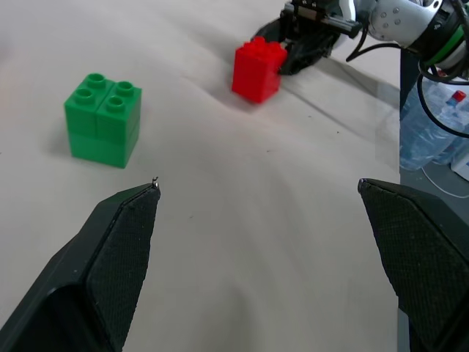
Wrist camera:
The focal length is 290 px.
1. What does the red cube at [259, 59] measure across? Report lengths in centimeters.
4.2 cm
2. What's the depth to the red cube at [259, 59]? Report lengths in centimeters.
23.8 cm
